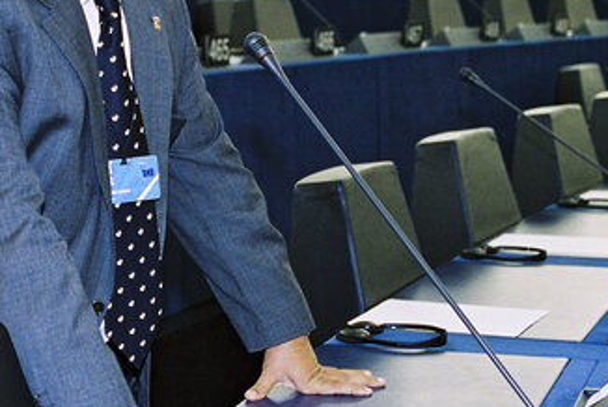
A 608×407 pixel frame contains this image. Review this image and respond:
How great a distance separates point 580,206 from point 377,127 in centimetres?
154

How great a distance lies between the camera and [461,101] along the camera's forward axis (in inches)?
194

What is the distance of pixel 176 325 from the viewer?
3180 mm

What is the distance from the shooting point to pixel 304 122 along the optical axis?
4107mm

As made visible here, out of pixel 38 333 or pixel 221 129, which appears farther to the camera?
pixel 221 129

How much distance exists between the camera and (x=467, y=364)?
166 cm

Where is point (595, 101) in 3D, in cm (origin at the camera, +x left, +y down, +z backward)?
(-83, -29, -393)

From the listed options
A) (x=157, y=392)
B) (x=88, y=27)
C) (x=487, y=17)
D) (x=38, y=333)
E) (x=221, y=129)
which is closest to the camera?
(x=38, y=333)

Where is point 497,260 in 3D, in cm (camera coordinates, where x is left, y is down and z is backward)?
(-33, 10, -238)

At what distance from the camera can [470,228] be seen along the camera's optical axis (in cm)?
278

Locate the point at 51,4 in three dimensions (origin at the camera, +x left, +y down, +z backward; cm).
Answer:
(26, -21, -137)

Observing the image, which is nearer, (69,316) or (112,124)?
(69,316)

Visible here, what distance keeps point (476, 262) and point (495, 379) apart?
78 cm

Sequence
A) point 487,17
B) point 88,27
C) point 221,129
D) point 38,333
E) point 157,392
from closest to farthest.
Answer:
point 38,333, point 88,27, point 221,129, point 157,392, point 487,17

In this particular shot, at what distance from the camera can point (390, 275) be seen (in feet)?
8.00

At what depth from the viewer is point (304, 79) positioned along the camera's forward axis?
4075 millimetres

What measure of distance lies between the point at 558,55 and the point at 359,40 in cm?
98

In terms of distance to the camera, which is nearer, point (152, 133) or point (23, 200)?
point (23, 200)

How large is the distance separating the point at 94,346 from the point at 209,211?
0.49m

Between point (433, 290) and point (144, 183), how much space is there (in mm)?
734

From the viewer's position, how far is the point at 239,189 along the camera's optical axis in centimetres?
171

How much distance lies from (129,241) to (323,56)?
121 inches

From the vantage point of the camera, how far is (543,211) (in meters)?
2.98
